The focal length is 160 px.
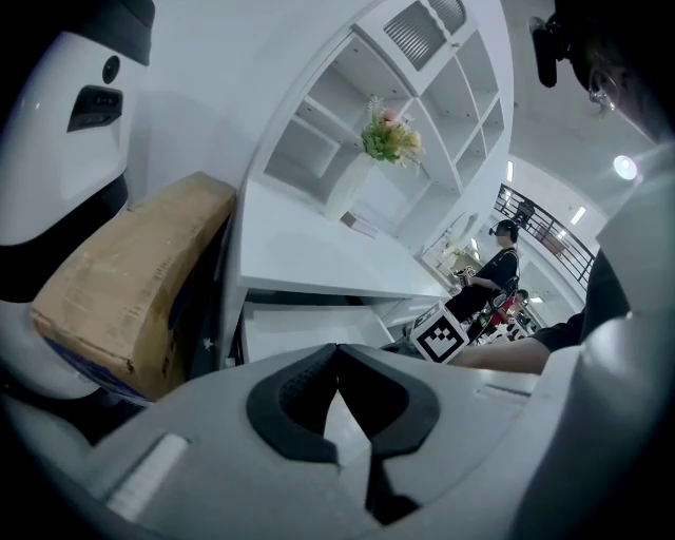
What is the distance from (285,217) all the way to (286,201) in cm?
10.7

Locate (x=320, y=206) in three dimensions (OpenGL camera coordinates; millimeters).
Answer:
(-63, 211, -520)

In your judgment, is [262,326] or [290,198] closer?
[262,326]

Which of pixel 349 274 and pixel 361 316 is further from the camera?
pixel 361 316

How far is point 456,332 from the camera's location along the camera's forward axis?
18.3 cm

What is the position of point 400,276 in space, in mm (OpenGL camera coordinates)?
(175, -25, -434)

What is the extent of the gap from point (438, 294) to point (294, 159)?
81.8cm

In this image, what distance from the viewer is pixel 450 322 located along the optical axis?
0.19 m

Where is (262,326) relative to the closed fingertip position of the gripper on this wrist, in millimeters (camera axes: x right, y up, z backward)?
(-130, -40, -121)

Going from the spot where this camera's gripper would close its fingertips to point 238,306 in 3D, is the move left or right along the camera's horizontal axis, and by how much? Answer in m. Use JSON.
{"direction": "left", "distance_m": 0.130}

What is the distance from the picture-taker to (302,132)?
0.52 metres

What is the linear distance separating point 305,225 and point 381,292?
0.667 feet

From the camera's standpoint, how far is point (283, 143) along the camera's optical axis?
0.52 m

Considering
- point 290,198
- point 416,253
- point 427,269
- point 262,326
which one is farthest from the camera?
point 427,269

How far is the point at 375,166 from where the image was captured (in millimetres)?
756

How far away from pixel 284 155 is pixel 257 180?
28.2cm

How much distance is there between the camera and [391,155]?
349 mm

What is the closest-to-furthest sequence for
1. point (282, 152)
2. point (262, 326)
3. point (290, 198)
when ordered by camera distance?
point (262, 326), point (290, 198), point (282, 152)

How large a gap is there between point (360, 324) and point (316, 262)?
0.30 metres

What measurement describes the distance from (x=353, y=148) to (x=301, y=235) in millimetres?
491

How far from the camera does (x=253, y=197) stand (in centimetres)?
28.1

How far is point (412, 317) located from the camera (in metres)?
0.61

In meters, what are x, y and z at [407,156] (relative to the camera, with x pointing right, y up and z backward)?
(0.191, 0.309, -0.367)

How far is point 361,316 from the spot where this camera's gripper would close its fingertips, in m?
0.34

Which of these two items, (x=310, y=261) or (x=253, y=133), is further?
(x=253, y=133)

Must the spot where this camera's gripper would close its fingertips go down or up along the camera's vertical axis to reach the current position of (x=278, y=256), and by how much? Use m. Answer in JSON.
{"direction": "up", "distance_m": 0.067}

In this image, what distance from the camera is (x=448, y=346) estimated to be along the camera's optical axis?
18.2cm
